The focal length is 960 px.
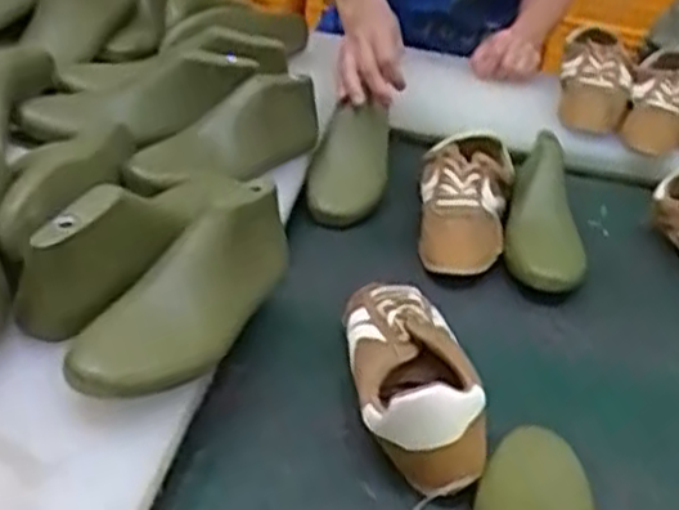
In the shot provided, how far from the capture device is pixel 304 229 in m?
1.01

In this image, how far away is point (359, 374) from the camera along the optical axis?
0.74 m

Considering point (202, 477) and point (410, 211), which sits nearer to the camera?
point (202, 477)

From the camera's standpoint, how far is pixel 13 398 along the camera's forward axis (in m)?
0.65

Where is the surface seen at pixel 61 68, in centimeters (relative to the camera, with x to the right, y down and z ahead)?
(-30.6, -20.4, 105.2)

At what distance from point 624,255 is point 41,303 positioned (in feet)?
2.09

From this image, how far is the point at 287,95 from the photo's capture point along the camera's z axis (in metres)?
1.03

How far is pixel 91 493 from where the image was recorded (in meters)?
0.59

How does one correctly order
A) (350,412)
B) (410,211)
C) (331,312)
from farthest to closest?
(410,211)
(331,312)
(350,412)

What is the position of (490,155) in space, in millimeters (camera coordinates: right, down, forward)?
(166, -110, 1050)

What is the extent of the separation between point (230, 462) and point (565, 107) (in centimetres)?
73.8

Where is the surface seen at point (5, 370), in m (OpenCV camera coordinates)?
(-0.232, 0.080, 0.668)

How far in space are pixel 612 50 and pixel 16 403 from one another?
99.2cm

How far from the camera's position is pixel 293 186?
103.5cm

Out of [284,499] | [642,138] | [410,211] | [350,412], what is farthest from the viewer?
[642,138]

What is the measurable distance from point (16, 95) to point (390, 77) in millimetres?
426

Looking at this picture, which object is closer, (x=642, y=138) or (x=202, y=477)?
(x=202, y=477)

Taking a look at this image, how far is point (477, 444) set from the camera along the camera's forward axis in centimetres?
69.0

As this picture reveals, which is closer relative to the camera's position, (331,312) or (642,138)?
(331,312)

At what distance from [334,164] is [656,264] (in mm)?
374

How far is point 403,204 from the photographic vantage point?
40.48 inches

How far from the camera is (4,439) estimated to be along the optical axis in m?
0.63

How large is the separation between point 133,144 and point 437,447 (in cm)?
47.3
